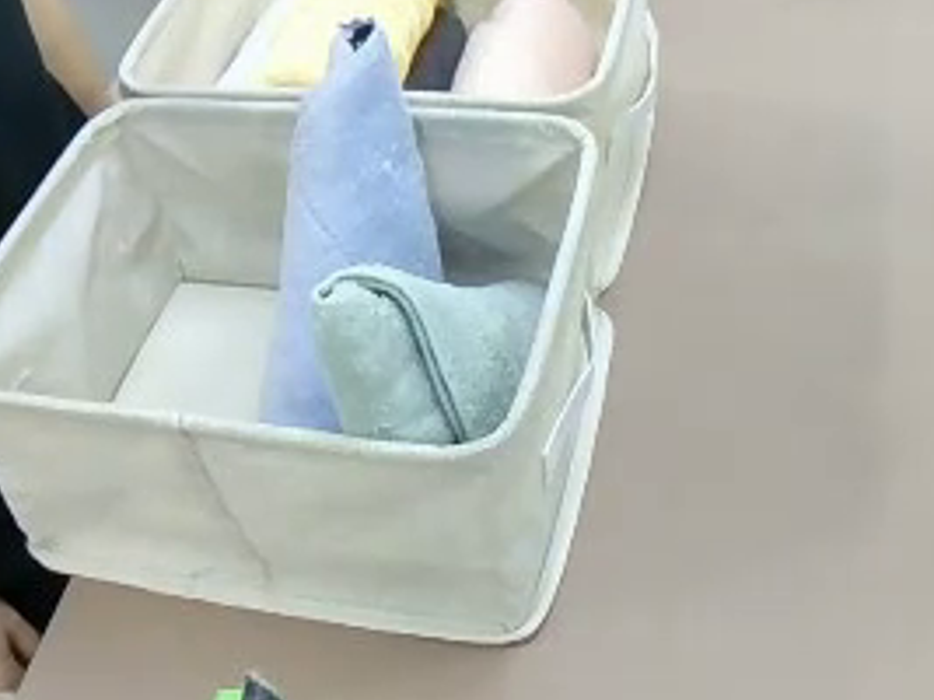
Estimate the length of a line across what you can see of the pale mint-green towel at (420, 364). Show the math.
Real size: about 6.6 cm
Opposite edges: (411, 443), (431, 280)
Apparent size = sqrt((431 - 411)^2 + (443 - 280)^2) = 164 px
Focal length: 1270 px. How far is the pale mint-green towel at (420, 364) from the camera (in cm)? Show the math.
Depth = focal length * real size / apparent size = 1270 * 6.6 / 164 = 51.1 cm
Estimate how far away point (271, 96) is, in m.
0.659
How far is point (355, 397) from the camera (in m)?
0.487
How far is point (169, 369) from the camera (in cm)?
71.1
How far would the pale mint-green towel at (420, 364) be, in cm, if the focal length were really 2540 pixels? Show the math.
Depth = focal length * real size / apparent size = 2540 * 6.6 / 164 = 102.2 cm
